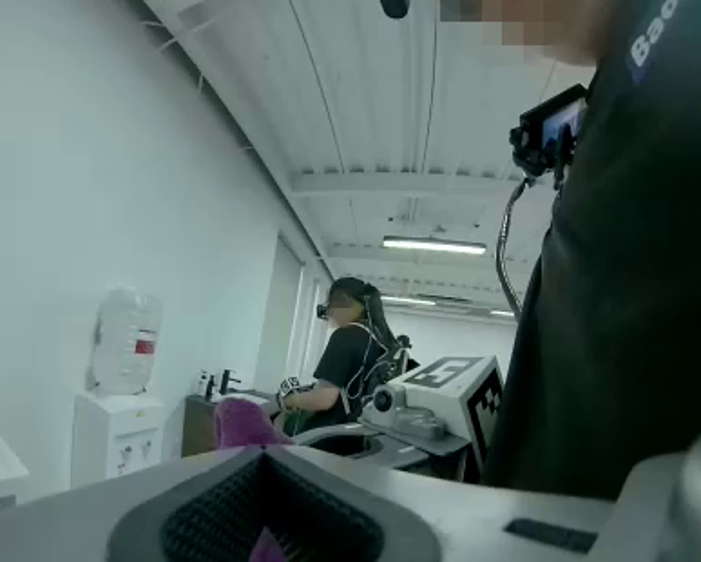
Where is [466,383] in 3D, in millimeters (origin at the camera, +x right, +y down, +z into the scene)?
(84, 68, 187)

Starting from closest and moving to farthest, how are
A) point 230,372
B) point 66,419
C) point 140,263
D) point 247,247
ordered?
1. point 66,419
2. point 140,263
3. point 230,372
4. point 247,247

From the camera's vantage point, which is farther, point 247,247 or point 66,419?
point 247,247

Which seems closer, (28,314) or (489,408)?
(489,408)

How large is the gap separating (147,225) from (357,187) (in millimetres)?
1930

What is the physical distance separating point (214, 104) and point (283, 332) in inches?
114.01

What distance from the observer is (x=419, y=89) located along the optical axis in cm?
175.1

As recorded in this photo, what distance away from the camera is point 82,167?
0.741 meters

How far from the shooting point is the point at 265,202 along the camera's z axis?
100.63 inches

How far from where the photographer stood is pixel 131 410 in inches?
29.35

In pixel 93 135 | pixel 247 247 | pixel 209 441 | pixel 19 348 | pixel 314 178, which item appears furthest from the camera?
pixel 314 178

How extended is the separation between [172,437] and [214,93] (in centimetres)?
242.7

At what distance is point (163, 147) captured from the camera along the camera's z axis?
3.961 feet

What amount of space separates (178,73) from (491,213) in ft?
10.258

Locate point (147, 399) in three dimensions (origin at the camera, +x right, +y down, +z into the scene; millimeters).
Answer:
(-853, 515, 886)

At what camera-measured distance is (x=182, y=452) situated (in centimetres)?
138.1

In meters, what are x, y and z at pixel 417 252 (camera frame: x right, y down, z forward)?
(1.004, -0.422, 4.261)

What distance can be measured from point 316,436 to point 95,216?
1.282 metres

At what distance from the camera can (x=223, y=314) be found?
6.261 feet

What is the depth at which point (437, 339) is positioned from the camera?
5.159 meters

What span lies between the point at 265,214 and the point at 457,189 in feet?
5.863

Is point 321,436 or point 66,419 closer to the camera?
point 321,436

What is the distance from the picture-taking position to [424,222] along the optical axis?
3.465 meters
